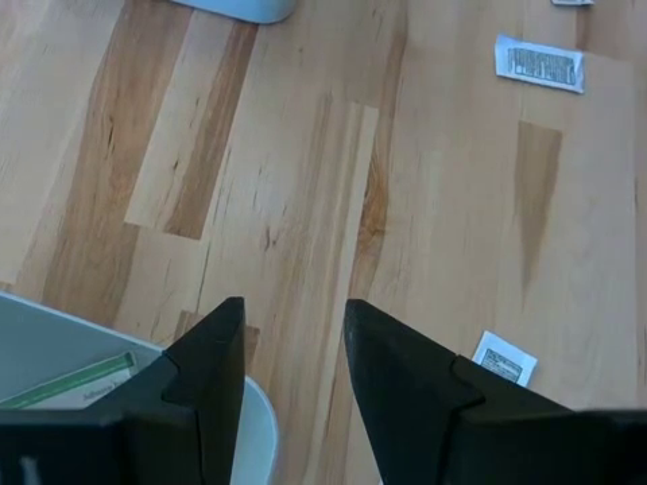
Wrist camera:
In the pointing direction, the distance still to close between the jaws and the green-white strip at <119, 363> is 9cm.
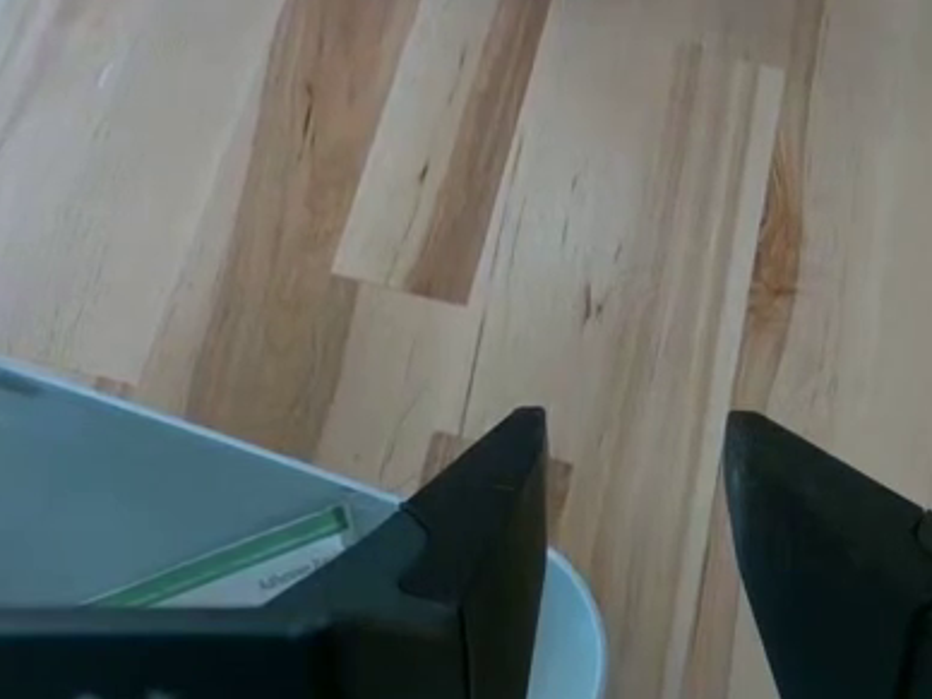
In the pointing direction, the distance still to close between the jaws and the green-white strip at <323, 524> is 9cm.
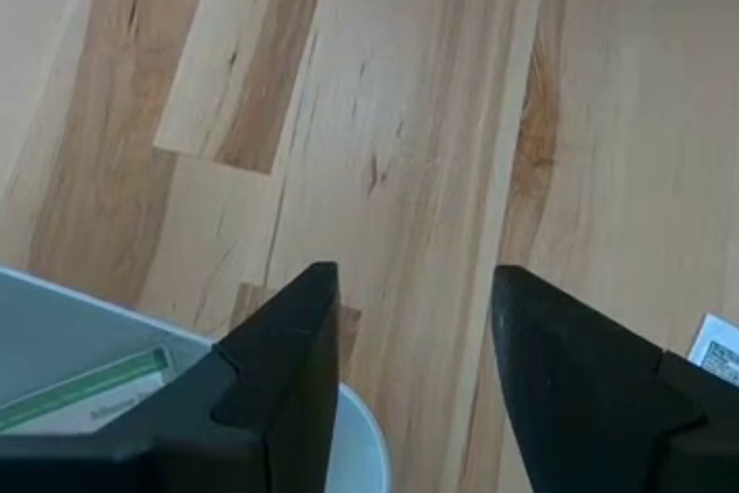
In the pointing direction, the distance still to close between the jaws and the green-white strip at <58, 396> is 8cm.
